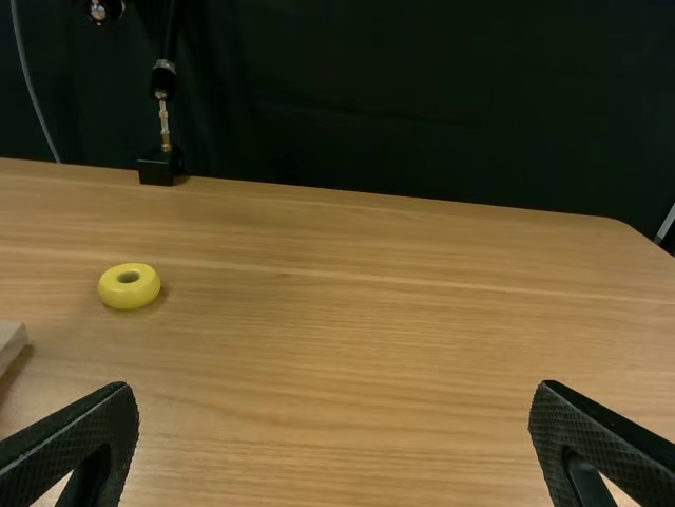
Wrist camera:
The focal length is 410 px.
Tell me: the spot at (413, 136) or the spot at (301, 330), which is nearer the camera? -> It looks like the spot at (301, 330) is nearer.
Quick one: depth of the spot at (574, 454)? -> 7.9 cm or so.
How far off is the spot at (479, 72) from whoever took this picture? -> Estimated at 63.0 cm.
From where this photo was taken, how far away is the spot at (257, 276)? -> The depth is 40.6 cm.
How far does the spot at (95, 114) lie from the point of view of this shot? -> Roughly 67.0 cm.
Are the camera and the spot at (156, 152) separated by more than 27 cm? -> yes
